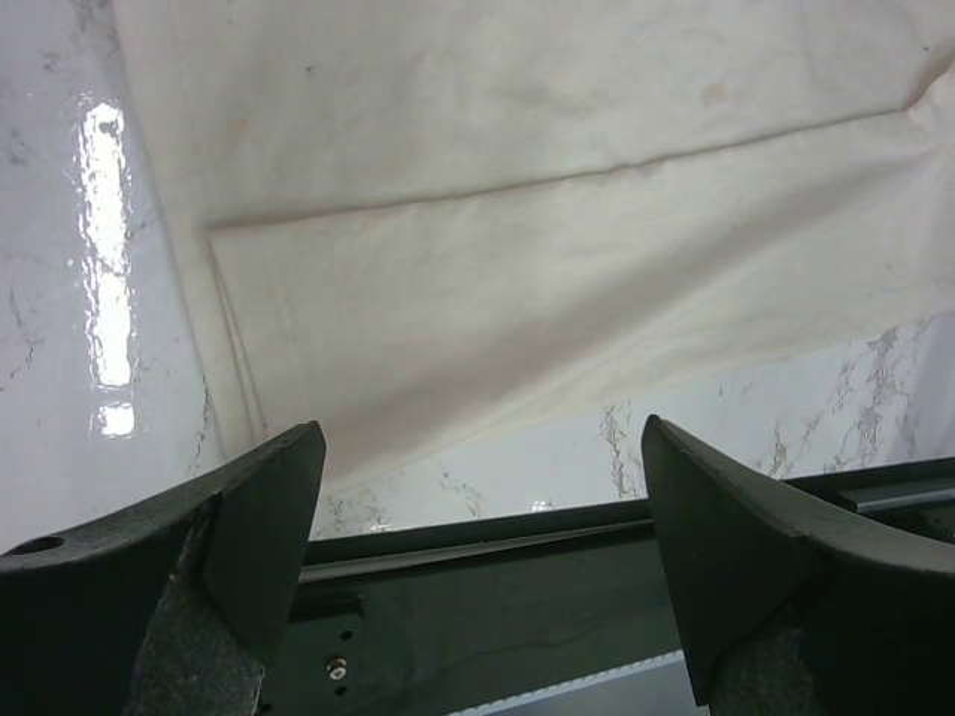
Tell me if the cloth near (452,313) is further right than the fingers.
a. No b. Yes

a

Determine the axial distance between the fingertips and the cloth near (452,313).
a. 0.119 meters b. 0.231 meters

a

